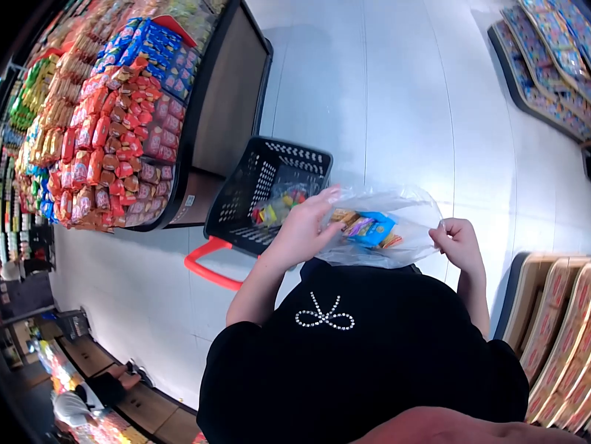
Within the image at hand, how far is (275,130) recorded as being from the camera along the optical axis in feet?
4.624

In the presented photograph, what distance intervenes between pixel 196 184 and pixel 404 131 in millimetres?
1252

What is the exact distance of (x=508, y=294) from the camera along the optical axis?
107.2 centimetres

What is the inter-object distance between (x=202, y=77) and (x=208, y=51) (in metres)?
0.162

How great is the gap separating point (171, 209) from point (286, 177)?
728 millimetres

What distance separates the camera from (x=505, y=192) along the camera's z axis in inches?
43.43

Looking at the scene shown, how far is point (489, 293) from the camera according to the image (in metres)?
1.150

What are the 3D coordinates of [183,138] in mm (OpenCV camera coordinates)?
(-442, -323, 766)

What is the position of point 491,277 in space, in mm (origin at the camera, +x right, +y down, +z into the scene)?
(1418, 401, 1158)

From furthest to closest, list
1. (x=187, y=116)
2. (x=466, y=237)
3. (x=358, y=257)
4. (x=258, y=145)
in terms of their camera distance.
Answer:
(x=258, y=145) → (x=187, y=116) → (x=358, y=257) → (x=466, y=237)

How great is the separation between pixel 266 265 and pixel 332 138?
1.240 meters

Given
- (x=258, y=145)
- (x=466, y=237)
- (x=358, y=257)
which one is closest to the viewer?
(x=466, y=237)

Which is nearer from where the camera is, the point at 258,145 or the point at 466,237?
the point at 466,237

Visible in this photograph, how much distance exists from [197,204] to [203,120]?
38.2cm

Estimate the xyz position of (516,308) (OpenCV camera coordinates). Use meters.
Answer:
(1.595, 0.624, 0.953)

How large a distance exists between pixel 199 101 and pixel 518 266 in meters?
2.215

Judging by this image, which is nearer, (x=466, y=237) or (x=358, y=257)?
(x=466, y=237)

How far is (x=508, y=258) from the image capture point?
1127mm

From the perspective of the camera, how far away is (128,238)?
1715mm

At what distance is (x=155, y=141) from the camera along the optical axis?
25.35 inches

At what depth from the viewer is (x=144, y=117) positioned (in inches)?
22.03

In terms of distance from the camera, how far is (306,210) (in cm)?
28.5

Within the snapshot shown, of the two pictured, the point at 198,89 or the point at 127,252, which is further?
the point at 127,252
